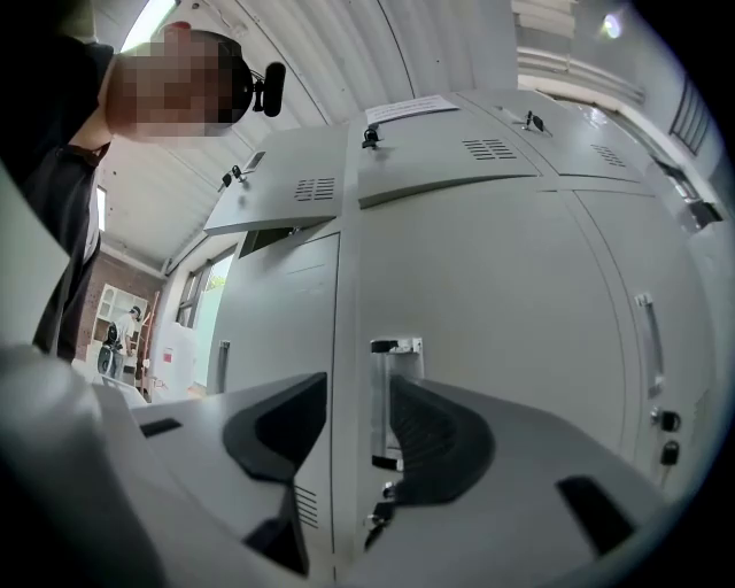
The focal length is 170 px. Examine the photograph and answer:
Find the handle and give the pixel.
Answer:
(386, 401)

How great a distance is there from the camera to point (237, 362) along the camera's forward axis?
0.741ft

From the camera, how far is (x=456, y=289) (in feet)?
0.476

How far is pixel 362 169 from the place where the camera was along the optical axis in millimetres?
247

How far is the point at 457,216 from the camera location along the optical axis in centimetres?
17.0

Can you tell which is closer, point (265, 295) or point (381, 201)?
point (381, 201)

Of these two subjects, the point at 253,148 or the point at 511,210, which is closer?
the point at 511,210

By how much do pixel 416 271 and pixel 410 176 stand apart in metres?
0.144

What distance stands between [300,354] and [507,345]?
204mm

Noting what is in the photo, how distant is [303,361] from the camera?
182 mm

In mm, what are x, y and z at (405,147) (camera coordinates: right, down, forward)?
(71, -241, 236)

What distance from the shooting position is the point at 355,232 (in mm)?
220

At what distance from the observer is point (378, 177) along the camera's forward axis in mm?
225

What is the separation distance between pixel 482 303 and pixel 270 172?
426 millimetres

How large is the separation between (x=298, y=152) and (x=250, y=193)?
159mm

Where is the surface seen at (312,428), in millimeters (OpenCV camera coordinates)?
(-27, 75, 79)

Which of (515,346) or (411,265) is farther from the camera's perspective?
(411,265)

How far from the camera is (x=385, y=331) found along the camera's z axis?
0.157 m
